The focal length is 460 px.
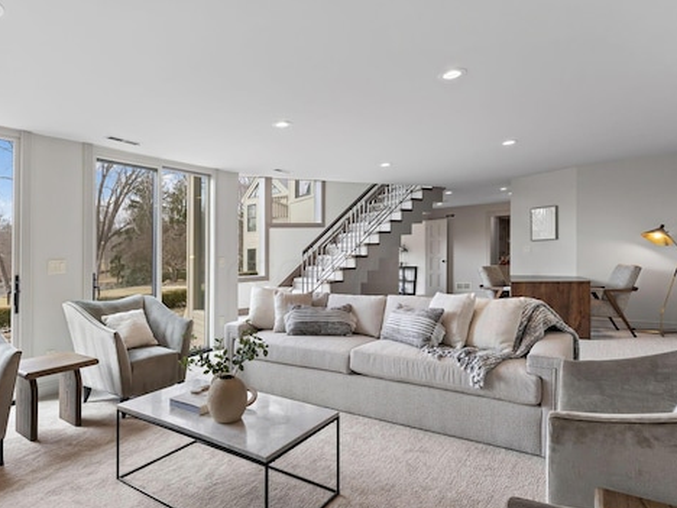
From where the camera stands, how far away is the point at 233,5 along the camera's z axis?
2.14 m

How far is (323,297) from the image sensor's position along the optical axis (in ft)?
14.3

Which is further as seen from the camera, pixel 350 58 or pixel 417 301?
pixel 417 301

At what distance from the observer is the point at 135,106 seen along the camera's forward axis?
342 centimetres

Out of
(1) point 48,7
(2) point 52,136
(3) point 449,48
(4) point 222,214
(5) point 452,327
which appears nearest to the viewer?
(1) point 48,7

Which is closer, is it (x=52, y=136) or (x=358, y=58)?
(x=358, y=58)

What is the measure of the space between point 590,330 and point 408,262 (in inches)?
232

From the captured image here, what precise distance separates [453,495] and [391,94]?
2.62 meters

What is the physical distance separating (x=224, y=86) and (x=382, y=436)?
2.59 m

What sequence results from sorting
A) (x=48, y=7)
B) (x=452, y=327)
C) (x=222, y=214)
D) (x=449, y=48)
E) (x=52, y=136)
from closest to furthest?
(x=48, y=7) → (x=449, y=48) → (x=452, y=327) → (x=52, y=136) → (x=222, y=214)

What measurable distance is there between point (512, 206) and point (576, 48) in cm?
552

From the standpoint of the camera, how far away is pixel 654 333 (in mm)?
6371

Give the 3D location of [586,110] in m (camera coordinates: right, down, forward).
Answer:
(2.07, -1.19, 4.00)

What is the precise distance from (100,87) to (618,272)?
651 centimetres

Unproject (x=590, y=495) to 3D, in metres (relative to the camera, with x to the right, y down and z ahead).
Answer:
(0.76, 0.73, 1.40)

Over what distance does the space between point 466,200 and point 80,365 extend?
8.94 metres

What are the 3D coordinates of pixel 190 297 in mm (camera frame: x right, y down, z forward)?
(-1859, 548, 5650)

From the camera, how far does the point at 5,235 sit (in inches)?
155

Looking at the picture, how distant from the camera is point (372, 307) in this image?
13.4 ft

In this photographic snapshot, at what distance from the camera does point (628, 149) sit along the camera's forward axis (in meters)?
5.79

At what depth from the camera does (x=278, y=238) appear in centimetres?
969

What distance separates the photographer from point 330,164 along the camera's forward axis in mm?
5784

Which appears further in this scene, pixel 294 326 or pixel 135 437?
pixel 294 326
